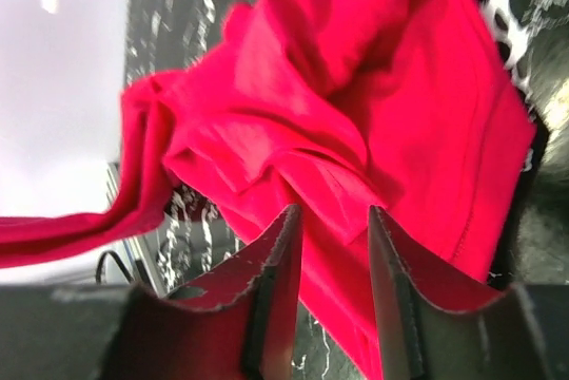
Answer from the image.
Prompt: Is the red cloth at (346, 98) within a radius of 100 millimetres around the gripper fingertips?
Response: yes

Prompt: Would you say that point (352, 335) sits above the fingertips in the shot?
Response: no

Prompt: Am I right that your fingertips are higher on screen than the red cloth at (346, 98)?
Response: no

